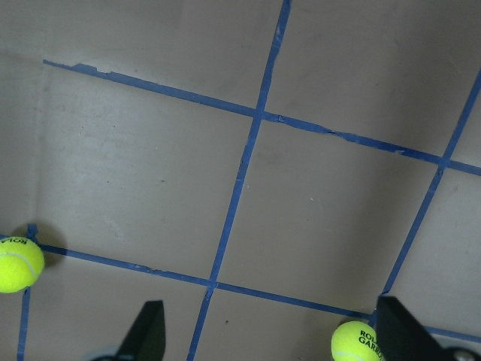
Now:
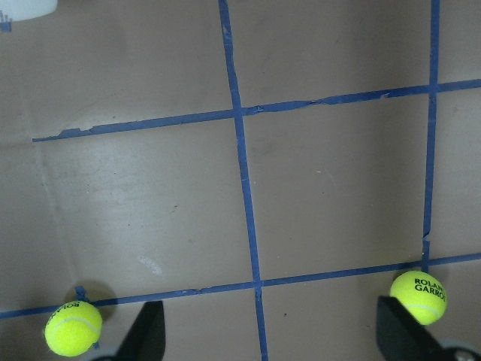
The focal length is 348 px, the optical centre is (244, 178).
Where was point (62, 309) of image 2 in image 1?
[7, 241]
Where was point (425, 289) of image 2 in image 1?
[368, 343]
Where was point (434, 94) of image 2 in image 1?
[442, 167]
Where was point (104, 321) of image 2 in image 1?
[46, 268]
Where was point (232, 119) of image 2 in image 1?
[251, 118]
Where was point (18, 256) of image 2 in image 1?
out of view
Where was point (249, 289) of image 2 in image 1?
[202, 286]
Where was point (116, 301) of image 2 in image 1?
[65, 252]
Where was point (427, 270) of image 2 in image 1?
[373, 325]
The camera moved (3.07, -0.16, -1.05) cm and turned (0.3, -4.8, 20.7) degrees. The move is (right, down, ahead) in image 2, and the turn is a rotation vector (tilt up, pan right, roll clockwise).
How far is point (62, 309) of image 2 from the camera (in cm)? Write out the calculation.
Same point in image 1: (7, 241)
Lens distortion: small
Corrected for the turn = (7, 241) rotated by (-0.3, 4.8, -20.7) degrees = (82, 311)
Disparity in x = 82 - 62 = 20 px
Pixels from centre = 82 - 244 = -162 px
Depth = (focal length · move right - pixels from centre · move ahead) / disparity = (348 · 3.07 - (-162) · (-1.05)) / 20 = (1068.36 - 170.1) / 20 = 898.26 / 20 = 44.9 cm
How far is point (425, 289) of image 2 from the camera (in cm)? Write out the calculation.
Same point in image 1: (368, 343)
Lens distortion: small
Corrected for the turn = (368, 343) rotated by (-0.3, 4.8, -20.7) degrees = (455, 290)
Disparity in x = 455 - 425 = 30 px
Pixels from centre = 455 - 244 = 211 px
Depth = (focal length · move right - pixels from centre · move ahead) / disparity = (348 · 3.07 - 211 · (-1.05)) / 30 = (1068.36 - (-221.55)) / 30 = 1289.91 / 30 = 43.0 cm
